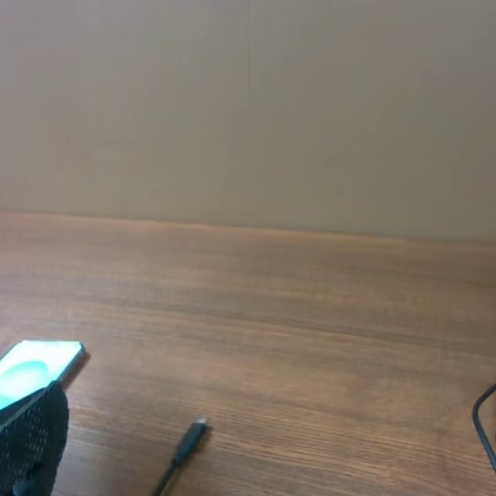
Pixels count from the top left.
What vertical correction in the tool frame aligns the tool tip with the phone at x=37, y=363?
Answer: Down by 17.9 cm
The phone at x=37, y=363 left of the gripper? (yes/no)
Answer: Yes
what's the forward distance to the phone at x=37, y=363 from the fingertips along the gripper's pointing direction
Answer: Approx. 23.3 cm
